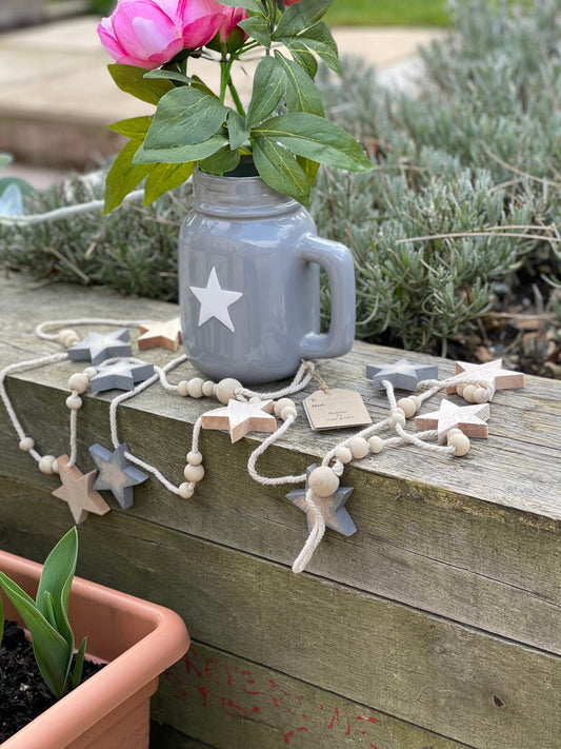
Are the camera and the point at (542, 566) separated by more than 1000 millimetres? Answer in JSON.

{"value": false}

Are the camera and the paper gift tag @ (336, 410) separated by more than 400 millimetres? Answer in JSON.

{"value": true}

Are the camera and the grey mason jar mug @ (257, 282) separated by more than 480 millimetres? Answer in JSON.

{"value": true}

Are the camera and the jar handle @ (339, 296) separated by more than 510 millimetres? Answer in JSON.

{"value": true}

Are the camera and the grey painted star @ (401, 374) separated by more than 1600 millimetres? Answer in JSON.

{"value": false}

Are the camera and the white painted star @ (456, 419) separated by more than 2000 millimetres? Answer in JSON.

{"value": false}

